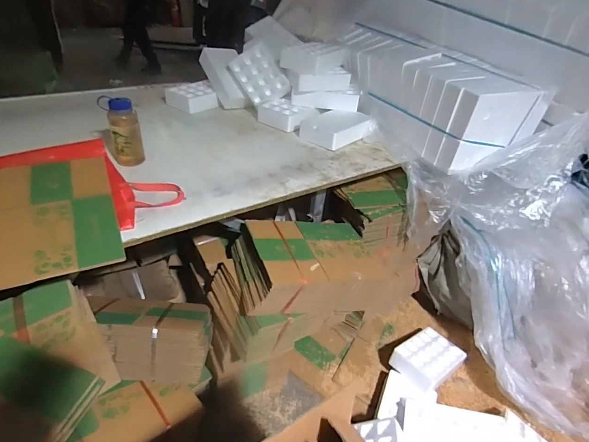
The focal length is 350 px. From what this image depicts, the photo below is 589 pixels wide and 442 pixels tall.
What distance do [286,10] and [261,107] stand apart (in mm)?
1040

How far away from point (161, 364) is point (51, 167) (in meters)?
0.671

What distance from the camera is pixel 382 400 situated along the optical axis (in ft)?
4.501

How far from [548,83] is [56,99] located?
6.956 feet

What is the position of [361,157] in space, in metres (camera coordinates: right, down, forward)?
(0.271, -0.257, 1.418)

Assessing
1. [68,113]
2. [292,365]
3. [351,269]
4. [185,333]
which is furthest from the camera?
[68,113]

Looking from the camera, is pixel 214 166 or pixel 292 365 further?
pixel 292 365

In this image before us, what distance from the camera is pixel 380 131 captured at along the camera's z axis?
166.8cm

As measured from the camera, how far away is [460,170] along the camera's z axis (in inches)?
53.49

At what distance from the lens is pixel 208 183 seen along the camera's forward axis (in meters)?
1.112

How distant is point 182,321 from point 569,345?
1.583 m

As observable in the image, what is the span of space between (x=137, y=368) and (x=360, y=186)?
1041mm

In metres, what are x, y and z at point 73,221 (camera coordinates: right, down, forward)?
(-0.572, 0.001, 0.895)

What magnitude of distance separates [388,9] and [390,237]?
1.211 m

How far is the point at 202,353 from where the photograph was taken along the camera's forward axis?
1.046m

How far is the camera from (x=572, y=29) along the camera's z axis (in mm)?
1192

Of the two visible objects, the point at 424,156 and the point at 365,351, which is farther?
the point at 365,351

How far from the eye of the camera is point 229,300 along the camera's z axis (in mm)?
1178

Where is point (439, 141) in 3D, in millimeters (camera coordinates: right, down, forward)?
(561, -306, 1367)

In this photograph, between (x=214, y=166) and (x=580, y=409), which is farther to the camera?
(x=580, y=409)

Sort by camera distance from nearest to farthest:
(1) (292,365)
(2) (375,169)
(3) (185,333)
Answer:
(3) (185,333), (2) (375,169), (1) (292,365)

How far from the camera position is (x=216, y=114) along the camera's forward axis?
1678 millimetres

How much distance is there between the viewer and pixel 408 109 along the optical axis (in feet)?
5.313
